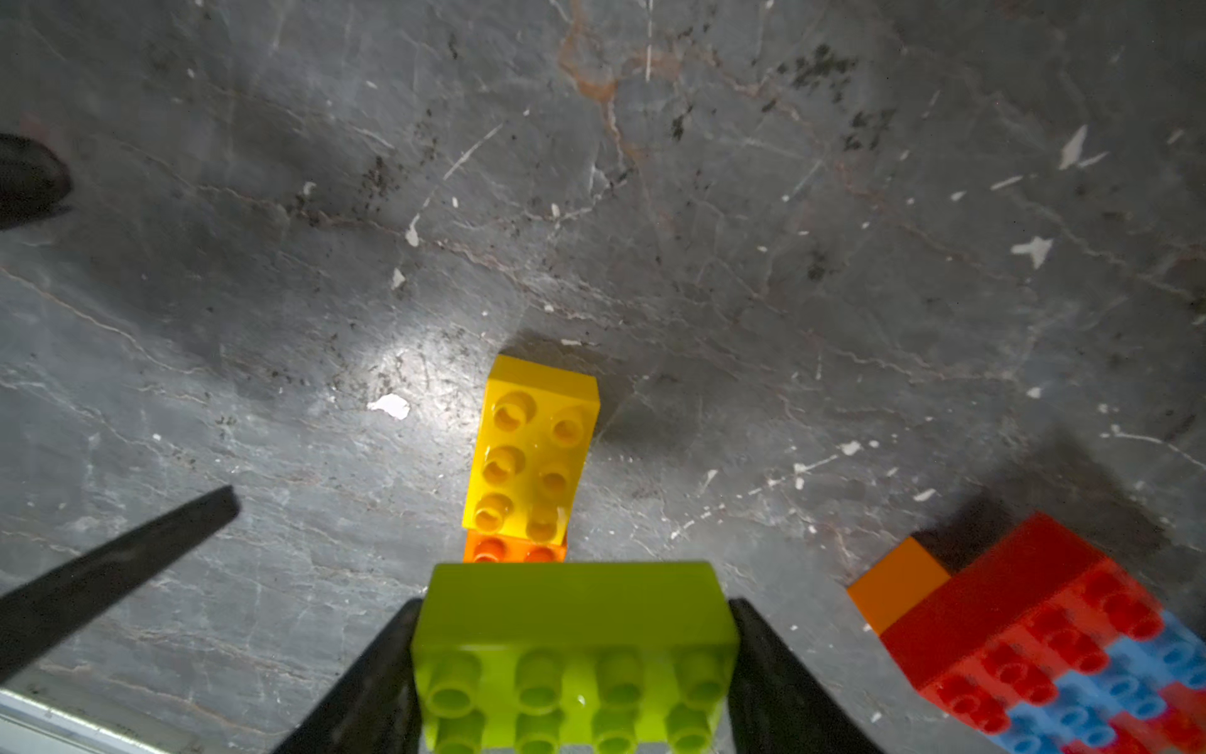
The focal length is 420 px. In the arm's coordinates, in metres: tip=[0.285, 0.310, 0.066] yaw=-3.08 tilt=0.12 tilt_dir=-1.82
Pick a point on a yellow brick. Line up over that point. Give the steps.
Yellow brick: pixel (532, 450)
Where the gripper would land: (585, 619)
Error right in the picture ≈ -0.015 m
Error up in the picture ≈ 0.020 m
Picture right, in the arm's axes = (cos(yaw), sin(yaw)) = (cos(-3.08), sin(-3.08)) = (-0.998, -0.062)
Picture up, in the arm's axes = (-sin(yaw), cos(yaw)) = (0.062, -0.998)
Move = error right × picture right + error up × picture up = -0.015 × (-0.998, -0.062) + 0.020 × (0.062, -0.998) = (0.016, -0.019) m
Target = tip + move = (0.285, 0.310) + (0.016, -0.019) = (0.301, 0.291) m
Distance to move = √(0.016² + (-0.019)²) = 0.025 m
Lined up to begin with (within 0.02 m)? 0.025 ≥ 0.02, so no
